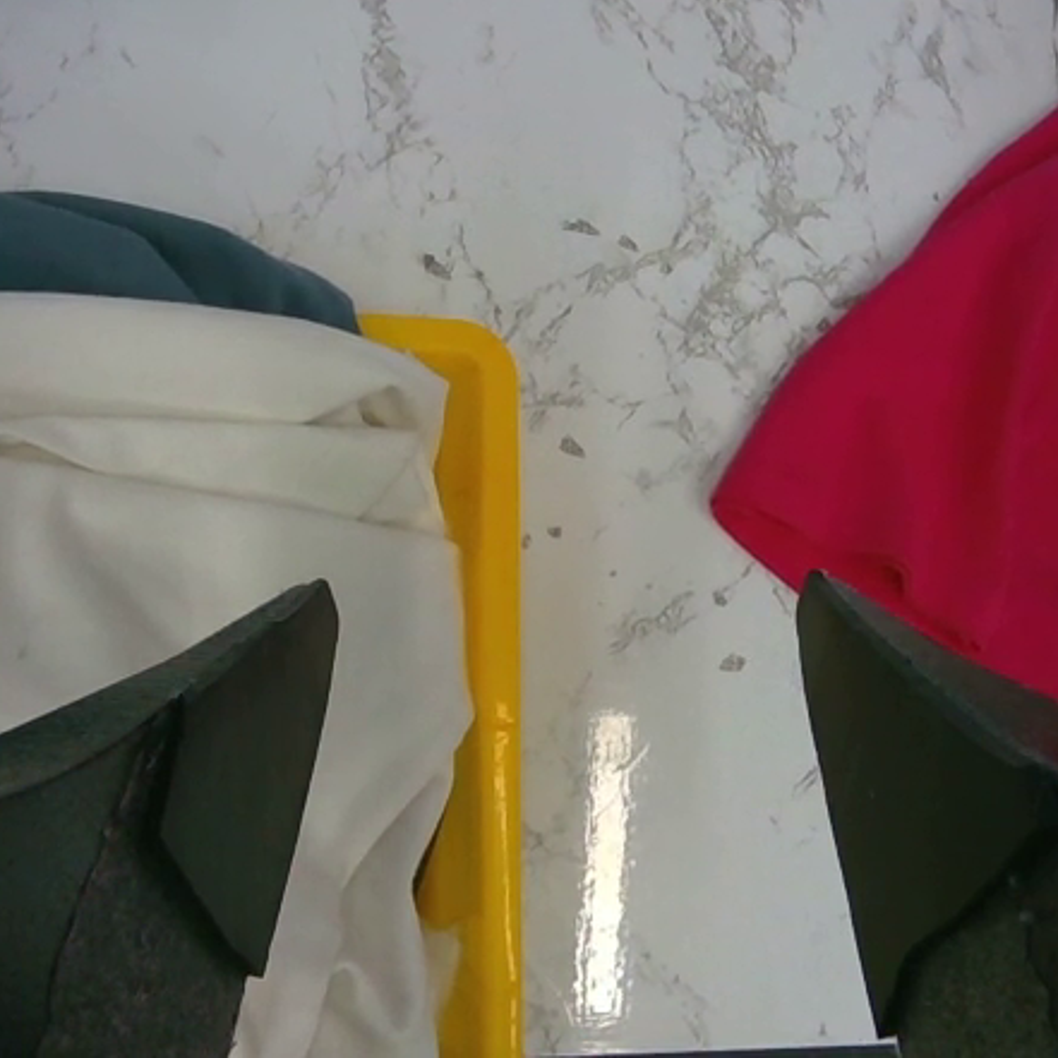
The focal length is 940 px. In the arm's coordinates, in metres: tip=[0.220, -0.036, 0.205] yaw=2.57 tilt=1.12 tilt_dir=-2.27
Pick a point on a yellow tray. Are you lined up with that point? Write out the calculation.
Yellow tray: at (471, 888)
Spot straight below the gripper: (450, 646)
Offset right in the image ≈ 0.009 m
Offset up in the image ≈ -0.070 m
Image right, in the arm's axes = (cos(yaw), sin(yaw)) = (cos(2.57), sin(2.57)) = (-0.841, 0.541)
Image up, in the arm's axes = (-sin(yaw), cos(yaw)) = (-0.541, -0.841)
Move = offset right * image right + offset up * image up = 0.009 * (-0.841, 0.541) + (-0.070) * (-0.541, -0.841) = (0.030, 0.064) m
Target = tip + move = (0.220, -0.036) + (0.030, 0.064) = (0.250, 0.028) m
Length of the move = sqrt(0.030^2 + 0.064^2) = 0.071 m
Lined up (within 0.02 m)? 0.071 >= 0.02, so no
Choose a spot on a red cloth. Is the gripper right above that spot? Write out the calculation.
Red cloth: at (1052, 445)
Spot straight below the gripper: (450, 646)
Offset right in the image ≈ 0.272 m
Offset up in the image ≈ 0.094 m
Image right, in the arm's axes = (cos(yaw), sin(yaw)) = (cos(2.57), sin(2.57)) = (-0.841, 0.541)
Image up, in the arm's axes = (-sin(yaw), cos(yaw)) = (-0.541, -0.841)
Move = offset right * image right + offset up * image up = 0.272 * (-0.841, 0.541) + 0.094 * (-0.541, -0.841) = (-0.280, 0.068) m
Target = tip + move = (0.220, -0.036) + (-0.280, 0.068) = (-0.060, 0.032) m
Length of the move = sqrt((-0.280)^2 + 0.068^2) = 0.288 m
Lined up (within 0.02 m)? 0.288 >= 0.02, so no
